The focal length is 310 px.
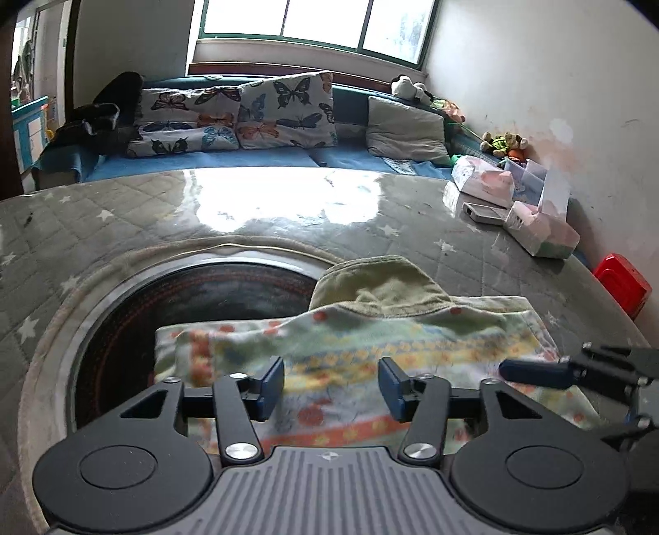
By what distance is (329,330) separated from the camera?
195 millimetres

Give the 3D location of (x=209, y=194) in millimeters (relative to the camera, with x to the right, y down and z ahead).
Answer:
(-150, -116, 341)

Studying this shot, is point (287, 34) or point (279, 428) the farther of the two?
point (287, 34)

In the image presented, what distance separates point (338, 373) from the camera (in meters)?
0.175

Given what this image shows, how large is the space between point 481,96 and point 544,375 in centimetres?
249.0

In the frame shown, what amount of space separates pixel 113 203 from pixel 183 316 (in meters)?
0.220

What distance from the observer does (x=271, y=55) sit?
6.072ft

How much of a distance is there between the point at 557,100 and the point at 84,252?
225.5 cm

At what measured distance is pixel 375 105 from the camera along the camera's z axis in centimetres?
170.3

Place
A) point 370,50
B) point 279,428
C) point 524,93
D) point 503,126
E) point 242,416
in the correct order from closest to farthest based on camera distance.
point 242,416, point 279,428, point 524,93, point 503,126, point 370,50

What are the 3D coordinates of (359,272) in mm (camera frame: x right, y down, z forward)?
(22, -15, 249)

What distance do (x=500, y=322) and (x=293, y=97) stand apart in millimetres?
1705

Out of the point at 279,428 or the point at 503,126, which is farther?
the point at 503,126

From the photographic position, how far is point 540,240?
0.374 meters

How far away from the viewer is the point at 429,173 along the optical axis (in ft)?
5.255

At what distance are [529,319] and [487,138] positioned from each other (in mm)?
2088

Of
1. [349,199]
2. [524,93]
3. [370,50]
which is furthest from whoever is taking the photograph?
[370,50]

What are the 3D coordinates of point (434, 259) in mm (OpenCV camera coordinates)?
(112, -33, 323)

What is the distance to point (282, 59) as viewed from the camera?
1.898 meters

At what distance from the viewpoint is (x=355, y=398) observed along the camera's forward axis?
16.5cm

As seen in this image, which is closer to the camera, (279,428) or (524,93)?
(279,428)

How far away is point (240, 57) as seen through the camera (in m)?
1.779

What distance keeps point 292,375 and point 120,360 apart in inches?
4.65
